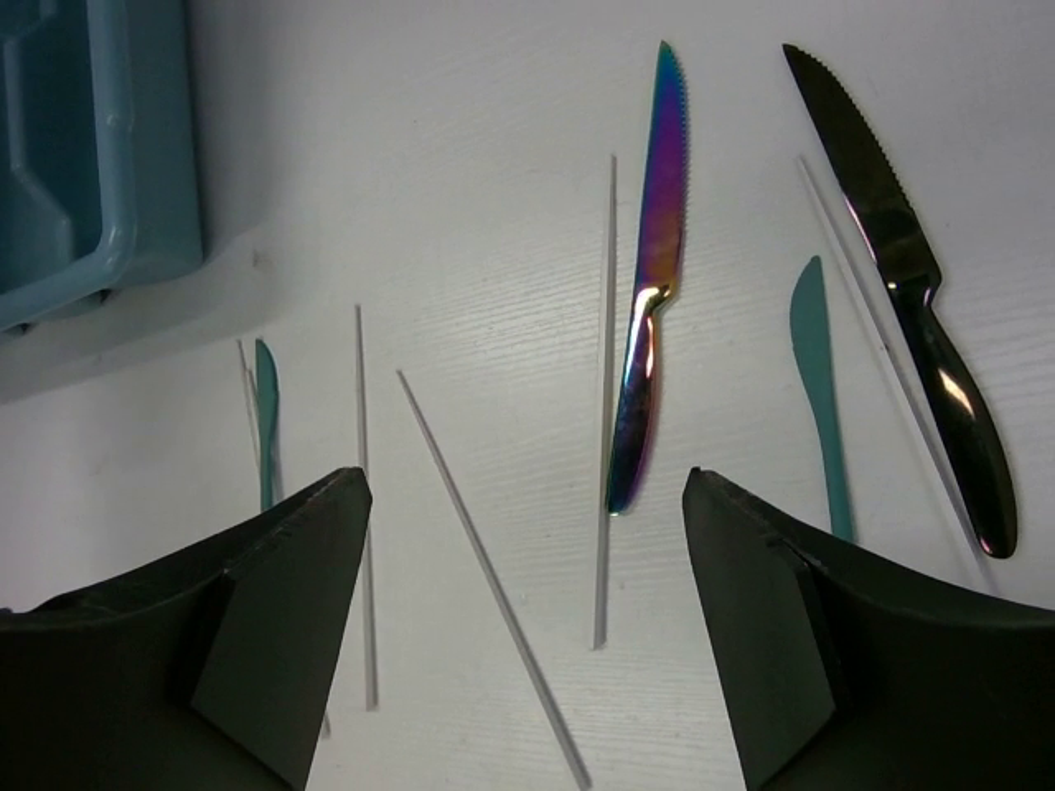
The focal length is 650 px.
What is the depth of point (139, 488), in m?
0.477
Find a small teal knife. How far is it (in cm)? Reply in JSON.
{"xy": [811, 333], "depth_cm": 26.2}
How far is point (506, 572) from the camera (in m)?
0.328
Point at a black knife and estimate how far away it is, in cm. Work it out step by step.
Pixel: (910, 272)
Edge pixels: (825, 68), (1014, 546)
Span in pixels = sqrt((1014 - 825)^2 + (546 - 68)^2) = 514 px
Actual span: about 19.5 cm
Depth = focal length * actual span / span in pixels = 650 * 19.5 / 514 = 24.7 cm
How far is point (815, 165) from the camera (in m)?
0.263
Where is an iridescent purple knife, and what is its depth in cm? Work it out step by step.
Pixel: (661, 234)
Edge pixels: (627, 508), (680, 66)
Span in pixels = sqrt((680 - 627)^2 + (508 - 66)^2) = 445 px
Actual span: about 20.1 cm
Depth = focal length * actual span / span in pixels = 650 * 20.1 / 445 = 29.4 cm
